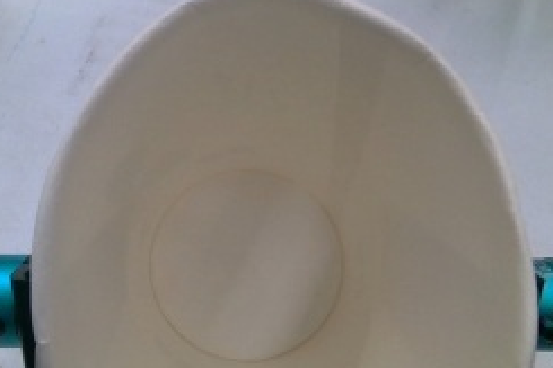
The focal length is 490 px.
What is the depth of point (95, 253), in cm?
8.8
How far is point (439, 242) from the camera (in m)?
0.086
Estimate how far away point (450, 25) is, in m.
0.232
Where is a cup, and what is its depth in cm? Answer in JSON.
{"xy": [274, 281], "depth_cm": 11.7}
